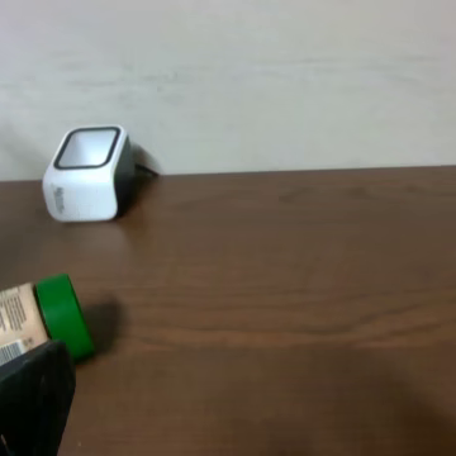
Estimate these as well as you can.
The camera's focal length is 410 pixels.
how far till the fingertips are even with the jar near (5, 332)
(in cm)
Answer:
About 14 centimetres.
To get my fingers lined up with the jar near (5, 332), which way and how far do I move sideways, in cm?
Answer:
Left: 17 centimetres.
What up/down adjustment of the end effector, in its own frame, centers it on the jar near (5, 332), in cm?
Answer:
Down: 10 centimetres.
